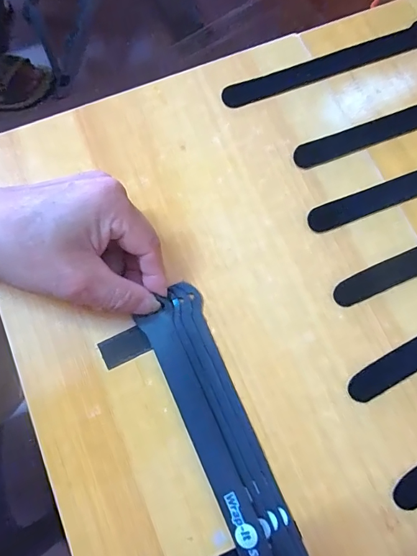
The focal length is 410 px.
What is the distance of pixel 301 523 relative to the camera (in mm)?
272

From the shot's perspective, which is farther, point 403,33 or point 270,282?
point 403,33

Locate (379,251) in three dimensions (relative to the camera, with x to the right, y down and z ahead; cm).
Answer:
(12.5, -2.0, 30.7)

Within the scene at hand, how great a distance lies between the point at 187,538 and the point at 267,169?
256 millimetres

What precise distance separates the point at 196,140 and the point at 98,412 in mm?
211

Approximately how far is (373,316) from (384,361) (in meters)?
0.031

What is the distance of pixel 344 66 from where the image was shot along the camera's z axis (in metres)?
0.339

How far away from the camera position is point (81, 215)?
0.226 meters

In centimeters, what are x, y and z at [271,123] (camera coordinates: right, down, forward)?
(5.0, -12.4, 32.5)

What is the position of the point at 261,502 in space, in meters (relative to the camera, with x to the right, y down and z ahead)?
(0.032, 0.138, 0.268)

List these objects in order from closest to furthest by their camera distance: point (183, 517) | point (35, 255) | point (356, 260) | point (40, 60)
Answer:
point (35, 255)
point (183, 517)
point (356, 260)
point (40, 60)

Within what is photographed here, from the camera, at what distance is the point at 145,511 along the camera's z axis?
0.878ft

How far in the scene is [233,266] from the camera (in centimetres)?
30.1

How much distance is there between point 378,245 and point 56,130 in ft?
0.854

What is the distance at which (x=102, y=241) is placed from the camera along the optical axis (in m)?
0.237

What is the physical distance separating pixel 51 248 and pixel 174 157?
0.134 m

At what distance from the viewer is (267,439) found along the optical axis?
0.279 metres

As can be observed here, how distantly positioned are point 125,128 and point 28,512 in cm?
37.2

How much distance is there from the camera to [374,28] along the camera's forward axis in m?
0.344

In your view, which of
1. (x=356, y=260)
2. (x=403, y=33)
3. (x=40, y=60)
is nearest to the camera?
(x=356, y=260)

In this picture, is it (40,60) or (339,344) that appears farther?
(40,60)

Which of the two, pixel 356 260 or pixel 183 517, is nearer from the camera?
pixel 183 517

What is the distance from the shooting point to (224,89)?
12.66 inches
